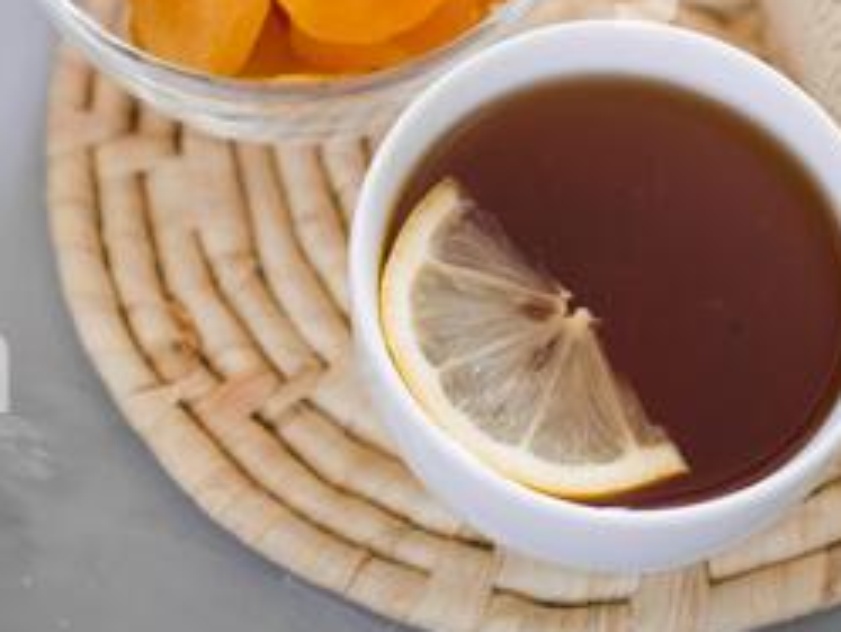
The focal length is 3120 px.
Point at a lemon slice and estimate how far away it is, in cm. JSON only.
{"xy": [511, 359], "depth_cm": 53.8}
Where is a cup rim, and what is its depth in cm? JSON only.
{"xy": [575, 508], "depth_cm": 51.6}
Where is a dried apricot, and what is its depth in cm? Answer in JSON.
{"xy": [393, 49], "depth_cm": 58.5}
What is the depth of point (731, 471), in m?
0.532
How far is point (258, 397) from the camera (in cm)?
58.0
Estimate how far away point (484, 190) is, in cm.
56.0
